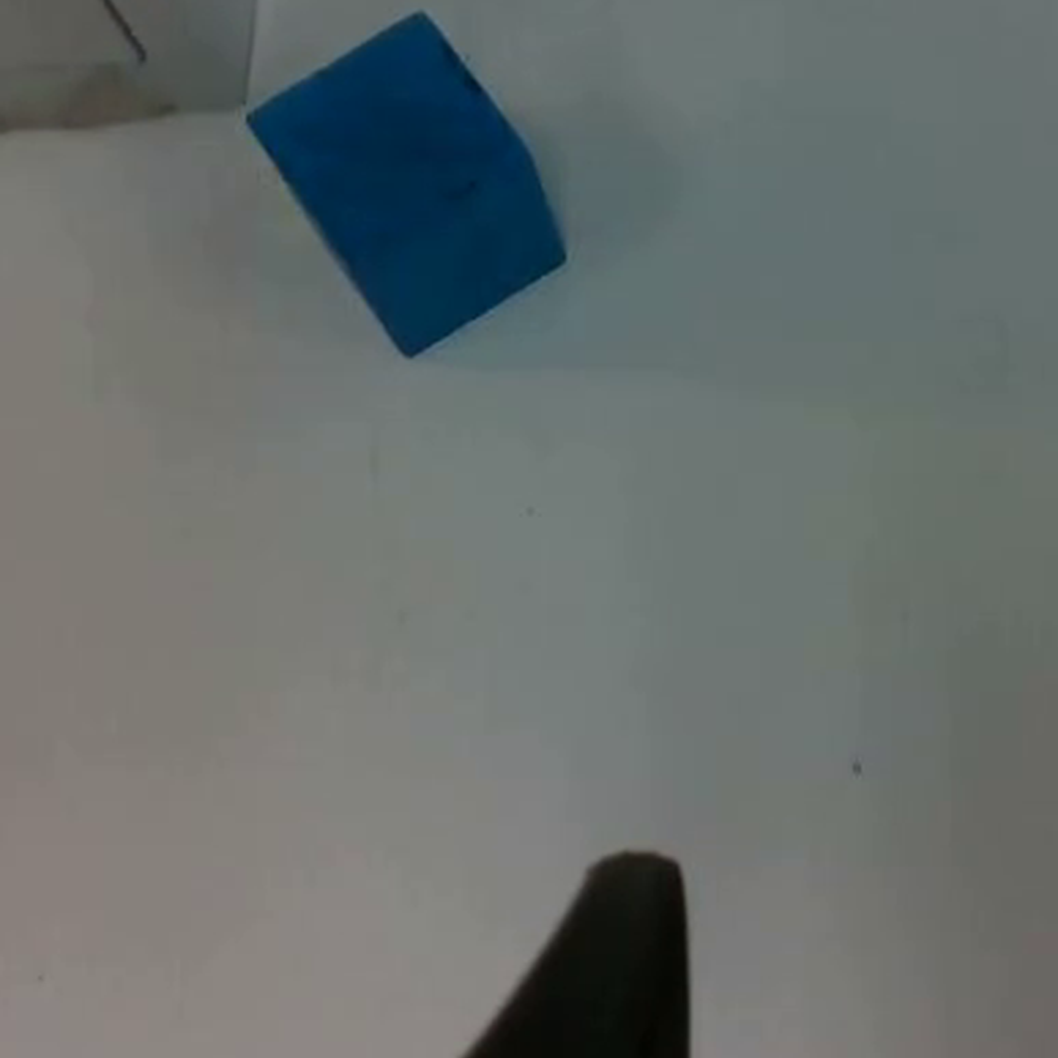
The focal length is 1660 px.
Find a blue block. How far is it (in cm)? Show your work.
Location: (392, 146)
Endpoints: (338, 62), (498, 303)
Size in pixels = √((498 − 338)² + (303 − 62)²) = 289 px
Actual size ≈ 6.8 cm
Depth = focal length × actual size ÷ size in pixels = 1660 × 6.8 ÷ 289 = 39.1 cm
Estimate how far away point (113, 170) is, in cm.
44.4
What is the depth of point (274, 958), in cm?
37.0
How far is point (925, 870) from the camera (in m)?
0.37
